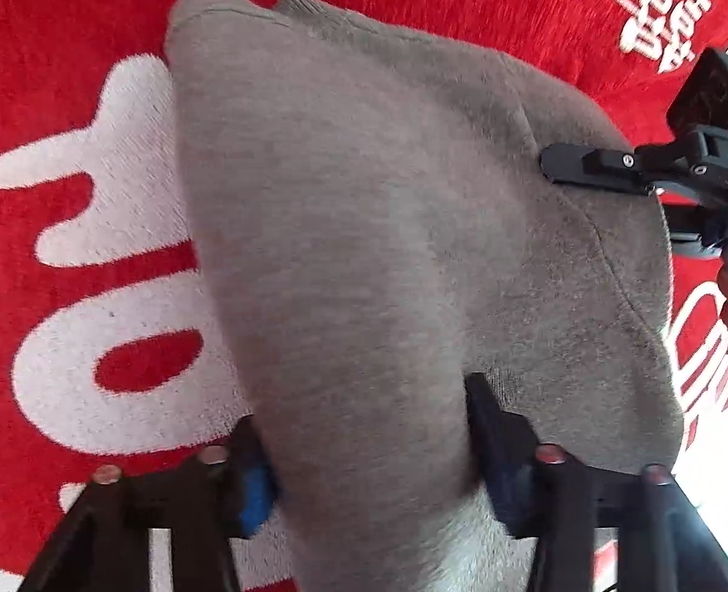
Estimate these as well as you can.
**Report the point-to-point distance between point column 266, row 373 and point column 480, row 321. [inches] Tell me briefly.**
Best guess: 3.0 in.

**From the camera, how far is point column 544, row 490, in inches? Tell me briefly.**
About 2.8 in from the camera.

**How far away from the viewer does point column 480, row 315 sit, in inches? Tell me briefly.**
Estimated at 5.2 in.

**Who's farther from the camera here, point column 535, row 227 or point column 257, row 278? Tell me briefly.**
Probably point column 535, row 227.

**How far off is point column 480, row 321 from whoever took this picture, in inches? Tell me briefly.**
Maybe 5.2 in.

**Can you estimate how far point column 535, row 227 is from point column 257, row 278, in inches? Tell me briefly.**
4.5 in

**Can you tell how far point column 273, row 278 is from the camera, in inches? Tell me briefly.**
Looks like 3.9 in.

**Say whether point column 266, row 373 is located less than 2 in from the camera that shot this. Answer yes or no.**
no

